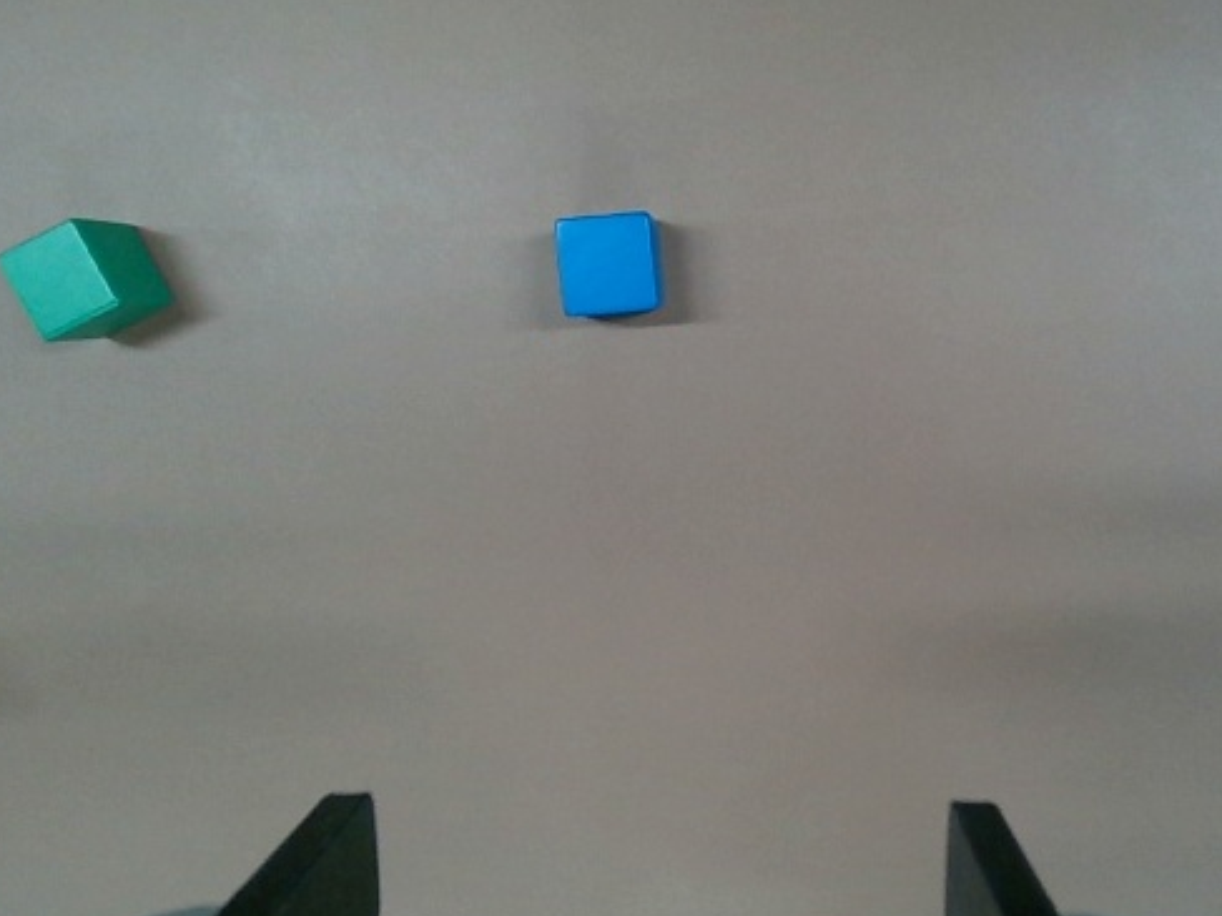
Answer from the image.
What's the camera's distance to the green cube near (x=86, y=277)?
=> 50.0 centimetres
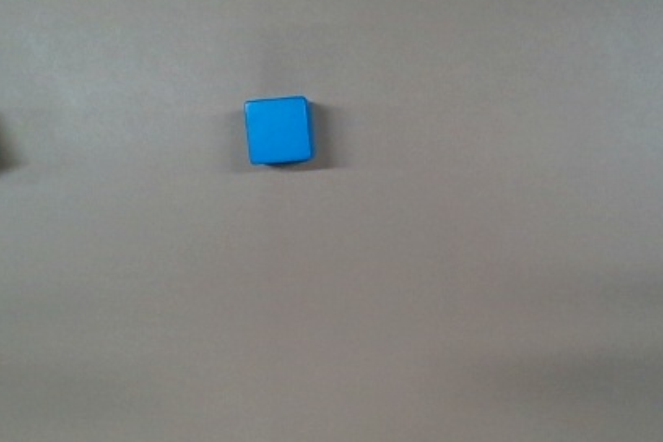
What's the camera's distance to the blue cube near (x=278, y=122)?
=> 49.0 centimetres
